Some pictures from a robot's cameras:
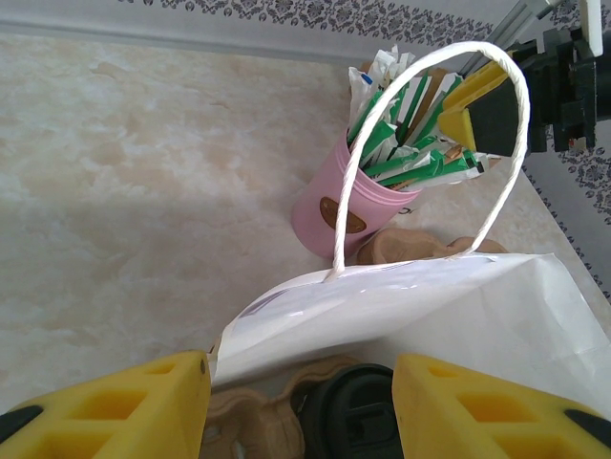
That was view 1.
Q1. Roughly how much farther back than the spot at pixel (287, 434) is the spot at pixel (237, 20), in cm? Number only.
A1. 28.4

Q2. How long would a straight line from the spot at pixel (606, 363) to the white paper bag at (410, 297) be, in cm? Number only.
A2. 10.5

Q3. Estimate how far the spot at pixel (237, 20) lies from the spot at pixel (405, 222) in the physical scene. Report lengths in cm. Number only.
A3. 42.4

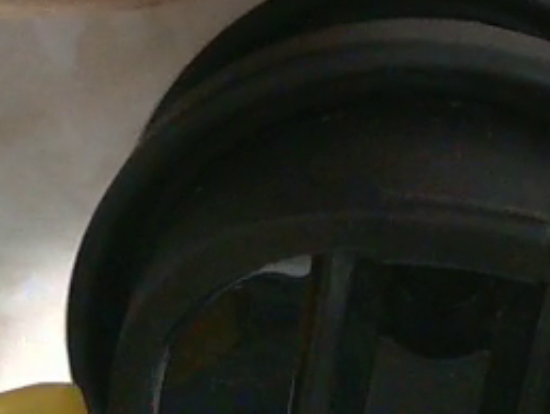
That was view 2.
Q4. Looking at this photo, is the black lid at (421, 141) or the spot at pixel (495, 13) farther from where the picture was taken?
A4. spot at pixel (495, 13)

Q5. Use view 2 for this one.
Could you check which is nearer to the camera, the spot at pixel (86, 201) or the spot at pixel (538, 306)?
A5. spot at pixel (538, 306)

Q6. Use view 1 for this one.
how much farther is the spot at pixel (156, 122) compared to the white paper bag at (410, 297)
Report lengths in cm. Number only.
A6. 24.5

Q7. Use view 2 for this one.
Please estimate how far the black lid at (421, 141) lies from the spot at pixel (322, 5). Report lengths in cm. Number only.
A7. 3.9

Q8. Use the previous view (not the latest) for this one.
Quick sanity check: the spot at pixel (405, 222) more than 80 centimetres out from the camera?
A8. no

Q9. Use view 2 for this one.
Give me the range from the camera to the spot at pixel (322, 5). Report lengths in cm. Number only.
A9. 11.9

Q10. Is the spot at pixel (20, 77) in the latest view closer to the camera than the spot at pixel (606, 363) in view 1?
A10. yes

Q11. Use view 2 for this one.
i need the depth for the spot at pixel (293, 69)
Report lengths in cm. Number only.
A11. 9.4

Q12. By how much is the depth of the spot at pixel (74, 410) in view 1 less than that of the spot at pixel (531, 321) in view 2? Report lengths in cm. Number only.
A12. 2.5

